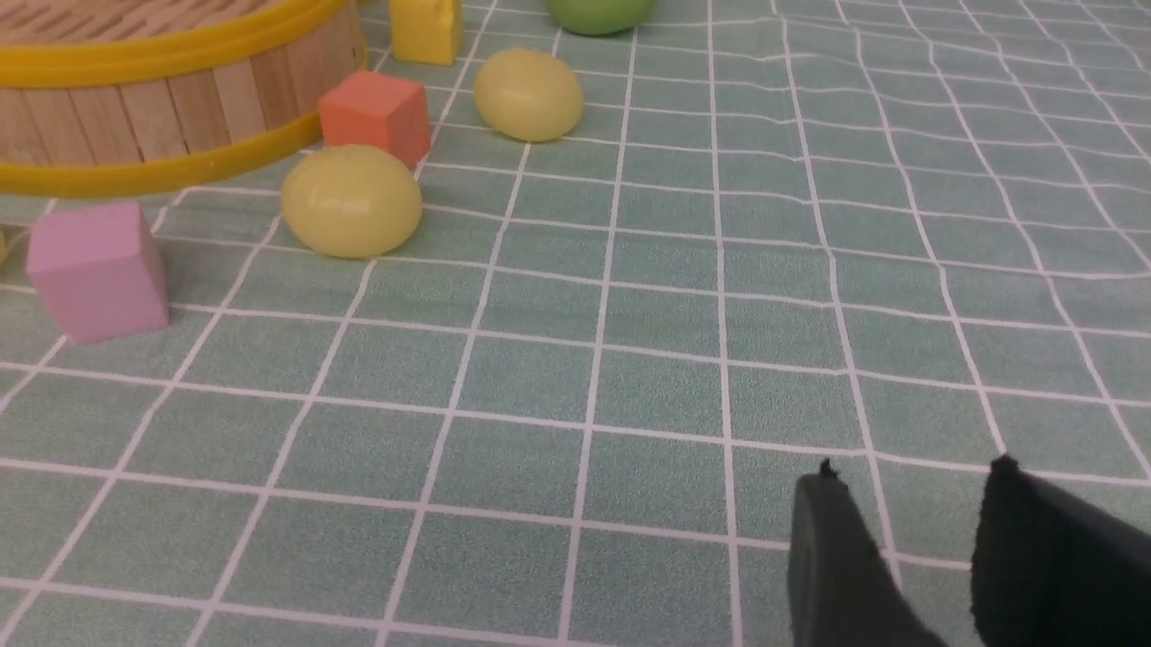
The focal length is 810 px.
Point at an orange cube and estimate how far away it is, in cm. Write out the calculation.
Position in the image: (375, 114)
Edges: (321, 100), (431, 130)
Span in the image = sqrt((431 - 321)^2 + (130 - 100)^2) = 114 px
True span ≈ 5.3 cm
Distance from the camera = focal length * true span / span in the image = 810 * 5.3 / 114 = 37.7 cm
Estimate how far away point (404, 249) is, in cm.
35.2
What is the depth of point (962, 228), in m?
0.374
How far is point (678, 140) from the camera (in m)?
0.416
